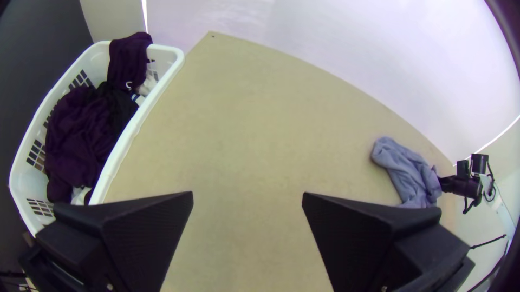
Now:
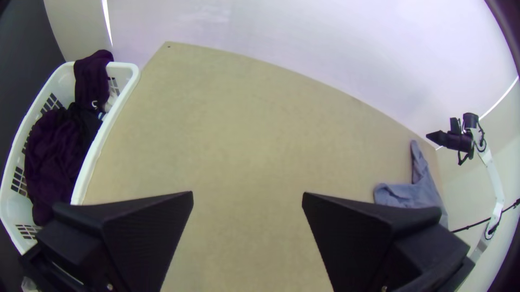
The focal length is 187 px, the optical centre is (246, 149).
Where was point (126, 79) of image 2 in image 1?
[168, 62]
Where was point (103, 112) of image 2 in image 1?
[137, 94]
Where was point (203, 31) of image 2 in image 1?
[245, 26]
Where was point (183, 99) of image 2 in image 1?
[229, 87]
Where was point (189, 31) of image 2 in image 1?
[230, 25]
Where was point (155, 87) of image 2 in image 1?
[200, 73]
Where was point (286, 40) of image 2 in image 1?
[324, 44]
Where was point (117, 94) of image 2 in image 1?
[155, 77]
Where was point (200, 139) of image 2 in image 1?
[246, 127]
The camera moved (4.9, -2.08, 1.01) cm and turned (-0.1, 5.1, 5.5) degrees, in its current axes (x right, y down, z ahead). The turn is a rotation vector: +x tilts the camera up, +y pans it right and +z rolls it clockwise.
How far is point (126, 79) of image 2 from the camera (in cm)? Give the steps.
In image 1: (168, 62)
Lens distortion: too large to triangulate
Estimated depth ~ 38.5 cm
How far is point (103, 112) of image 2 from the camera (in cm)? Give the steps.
In image 1: (137, 94)
Lens distortion: too large to triangulate
Estimated depth ~ 44.5 cm
